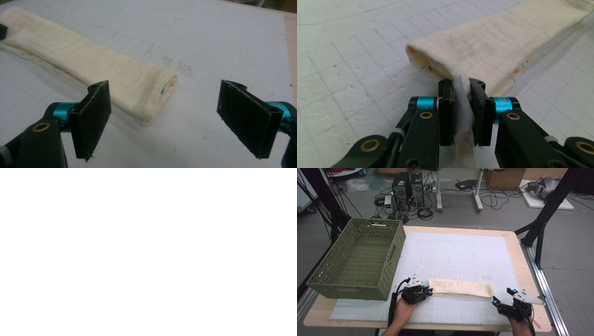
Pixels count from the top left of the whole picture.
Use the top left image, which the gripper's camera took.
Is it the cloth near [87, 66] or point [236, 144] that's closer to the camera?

point [236, 144]

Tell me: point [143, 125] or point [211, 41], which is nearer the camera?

point [143, 125]

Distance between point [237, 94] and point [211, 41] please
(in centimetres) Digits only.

20.3

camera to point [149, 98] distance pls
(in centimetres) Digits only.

14.6

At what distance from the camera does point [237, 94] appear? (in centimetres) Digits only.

8.4

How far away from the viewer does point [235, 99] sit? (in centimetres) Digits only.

8.5

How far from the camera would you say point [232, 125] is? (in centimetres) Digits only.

8.8

